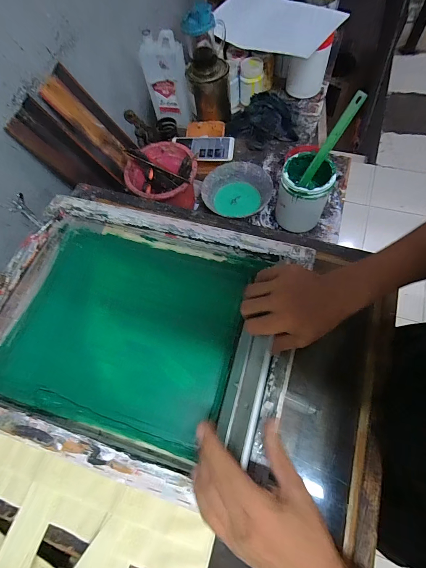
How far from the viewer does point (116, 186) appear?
657 mm

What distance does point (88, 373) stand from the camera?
1.326ft

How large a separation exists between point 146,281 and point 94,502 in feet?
0.957

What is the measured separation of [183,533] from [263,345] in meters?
0.231

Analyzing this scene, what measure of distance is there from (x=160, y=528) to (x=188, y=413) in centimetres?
12.2

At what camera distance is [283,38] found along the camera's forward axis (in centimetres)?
82.3

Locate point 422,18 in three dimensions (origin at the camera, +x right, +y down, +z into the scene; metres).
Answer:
(1.319, -1.671, 1.789)

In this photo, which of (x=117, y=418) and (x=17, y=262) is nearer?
(x=117, y=418)

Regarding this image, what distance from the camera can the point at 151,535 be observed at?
0.322 meters

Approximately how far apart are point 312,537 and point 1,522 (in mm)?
371

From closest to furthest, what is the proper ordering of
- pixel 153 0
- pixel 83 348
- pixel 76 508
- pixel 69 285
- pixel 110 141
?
1. pixel 76 508
2. pixel 83 348
3. pixel 69 285
4. pixel 110 141
5. pixel 153 0

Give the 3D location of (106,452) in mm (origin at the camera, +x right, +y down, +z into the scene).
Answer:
(-124, 195, 329)

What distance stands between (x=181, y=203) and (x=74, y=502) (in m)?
0.529

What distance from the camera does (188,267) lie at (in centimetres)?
46.5

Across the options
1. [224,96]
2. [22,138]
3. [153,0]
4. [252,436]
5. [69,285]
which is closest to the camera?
[252,436]

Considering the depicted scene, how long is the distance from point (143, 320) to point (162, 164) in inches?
15.75

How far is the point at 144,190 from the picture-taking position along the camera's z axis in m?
0.590

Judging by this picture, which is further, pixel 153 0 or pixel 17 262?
pixel 153 0

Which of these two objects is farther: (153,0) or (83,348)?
(153,0)

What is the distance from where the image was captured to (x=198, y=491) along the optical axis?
279mm

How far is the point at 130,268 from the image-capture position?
1.539 ft

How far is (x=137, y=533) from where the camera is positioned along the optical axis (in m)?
0.322

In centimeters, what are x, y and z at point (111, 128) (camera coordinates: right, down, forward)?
(-23.4, -35.8, 65.5)
